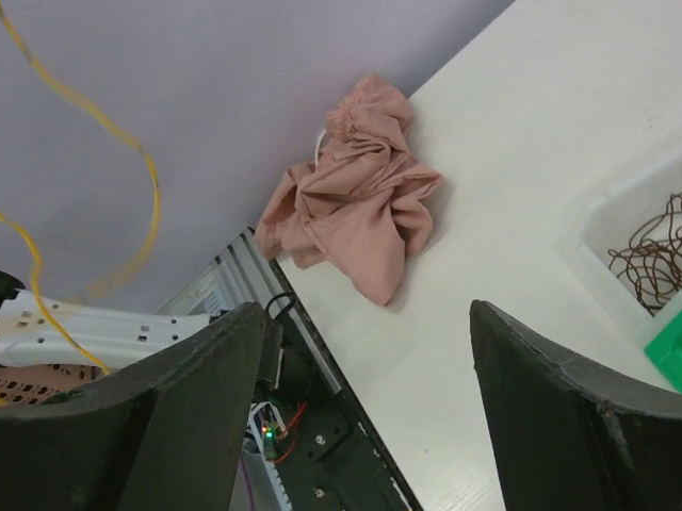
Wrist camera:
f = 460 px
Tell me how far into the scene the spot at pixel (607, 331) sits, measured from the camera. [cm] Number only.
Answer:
41.5
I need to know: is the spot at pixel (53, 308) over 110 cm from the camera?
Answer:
no
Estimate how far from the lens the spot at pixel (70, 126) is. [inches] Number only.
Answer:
23.5
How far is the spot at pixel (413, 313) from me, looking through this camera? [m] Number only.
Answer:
0.540
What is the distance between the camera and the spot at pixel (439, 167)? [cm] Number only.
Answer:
62.7
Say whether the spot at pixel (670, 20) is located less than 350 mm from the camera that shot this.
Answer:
no
